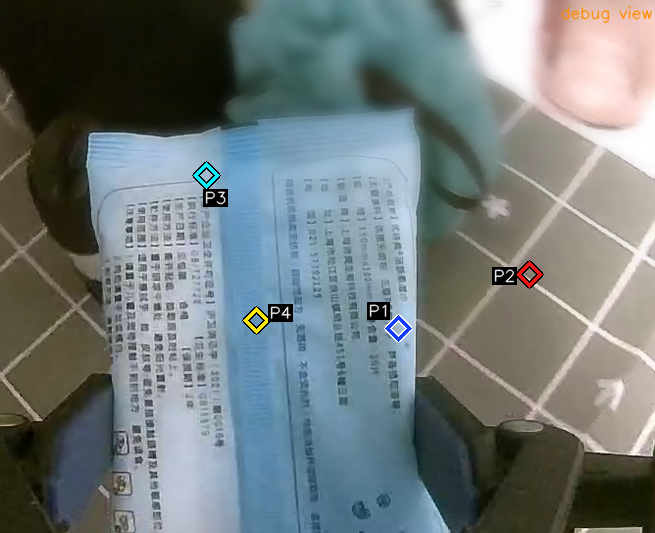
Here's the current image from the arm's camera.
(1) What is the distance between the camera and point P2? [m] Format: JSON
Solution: {"estimate_m": 0.322}
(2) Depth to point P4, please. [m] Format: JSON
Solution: {"estimate_m": 0.140}
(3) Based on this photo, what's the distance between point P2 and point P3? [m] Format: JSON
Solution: {"estimate_m": 0.210}
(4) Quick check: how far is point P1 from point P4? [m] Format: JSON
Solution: {"estimate_m": 0.027}
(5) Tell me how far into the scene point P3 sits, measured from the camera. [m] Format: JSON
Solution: {"estimate_m": 0.147}
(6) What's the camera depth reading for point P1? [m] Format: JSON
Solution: {"estimate_m": 0.140}
